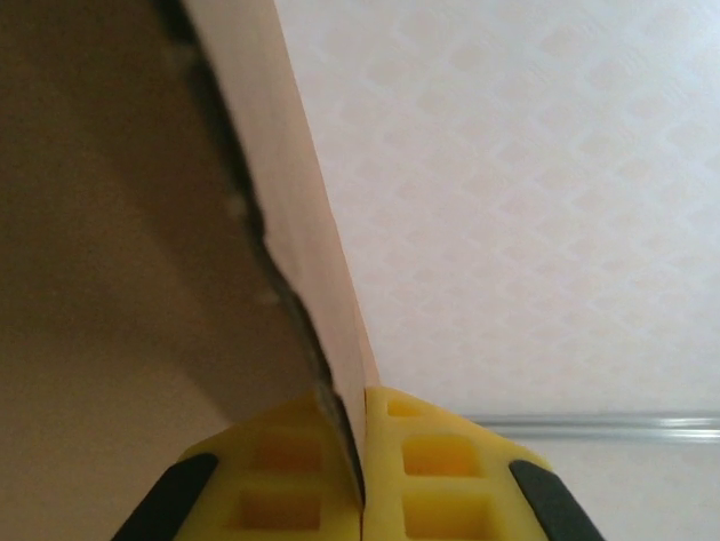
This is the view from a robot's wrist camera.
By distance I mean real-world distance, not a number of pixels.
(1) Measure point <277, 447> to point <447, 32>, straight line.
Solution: about 36.9 cm
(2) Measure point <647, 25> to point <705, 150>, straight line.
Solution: about 13.3 cm
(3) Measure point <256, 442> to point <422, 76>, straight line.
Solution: about 37.6 cm
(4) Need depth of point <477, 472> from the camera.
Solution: about 6.2 cm
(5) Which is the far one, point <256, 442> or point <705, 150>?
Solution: point <705, 150>
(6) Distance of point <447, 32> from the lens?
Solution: about 35.6 cm
